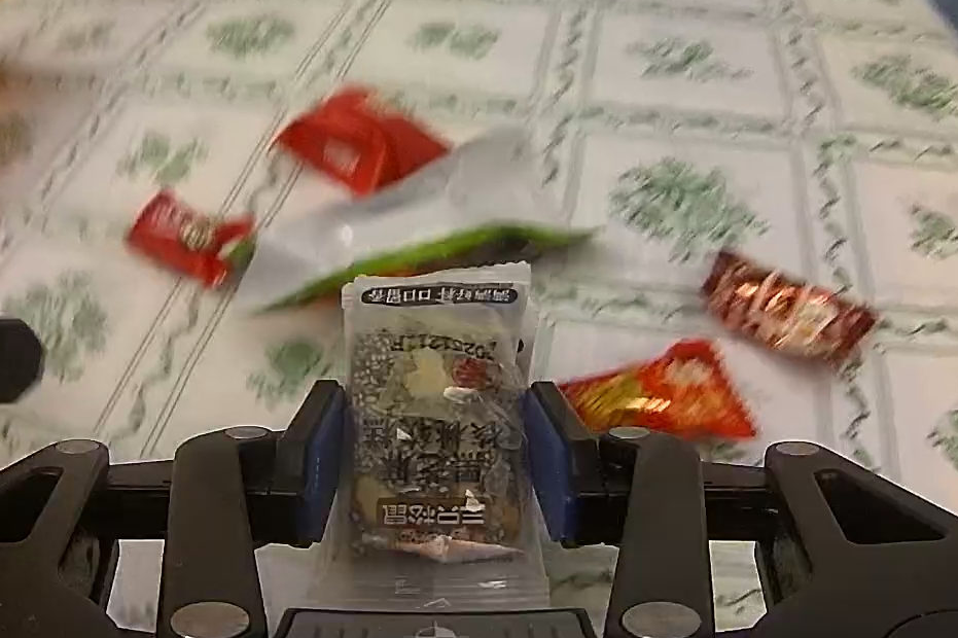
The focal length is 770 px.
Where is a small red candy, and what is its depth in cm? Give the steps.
Location: (185, 229)
Edge pixels: (176, 275), (203, 212)
Span in pixels = √((203 − 176)² + (275 − 212)²) = 69 px
Actual span ≈ 2.3 cm
Depth = focal length × actual span ÷ span in pixels = 770 × 2.3 ÷ 69 = 25.7 cm
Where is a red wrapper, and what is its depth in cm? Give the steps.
Location: (360, 137)
Edge pixels: (337, 184), (386, 104)
Span in pixels = √((386 − 337)² + (184 − 104)²) = 94 px
Actual span ≈ 3.3 cm
Depth = focal length × actual span ÷ span in pixels = 770 × 3.3 ÷ 94 = 27.0 cm
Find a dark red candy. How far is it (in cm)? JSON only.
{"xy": [787, 312], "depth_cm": 19.5}
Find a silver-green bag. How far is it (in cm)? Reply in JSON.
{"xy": [396, 229], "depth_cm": 22.5}
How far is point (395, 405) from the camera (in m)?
0.138
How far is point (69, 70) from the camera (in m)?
0.355
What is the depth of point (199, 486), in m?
0.080
